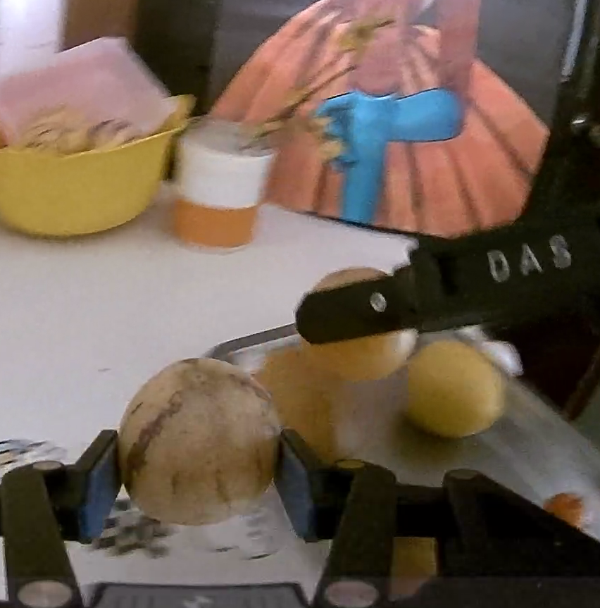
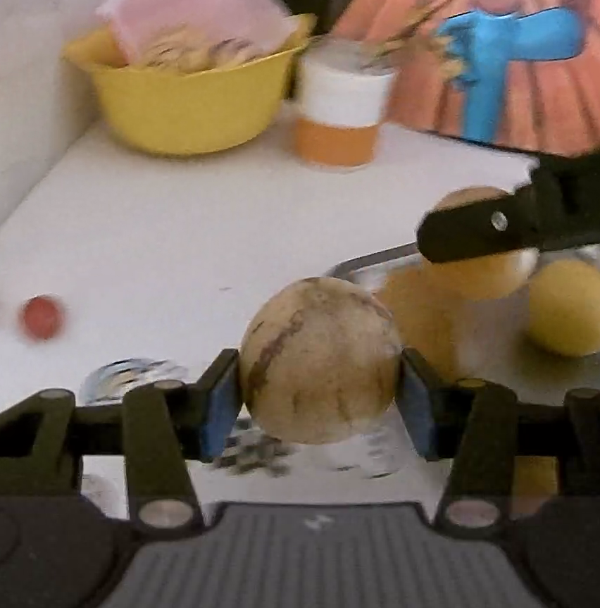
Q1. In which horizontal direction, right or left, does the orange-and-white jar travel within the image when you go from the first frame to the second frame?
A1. right

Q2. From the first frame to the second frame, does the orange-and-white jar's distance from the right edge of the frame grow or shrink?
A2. shrink

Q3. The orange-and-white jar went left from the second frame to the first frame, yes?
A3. yes

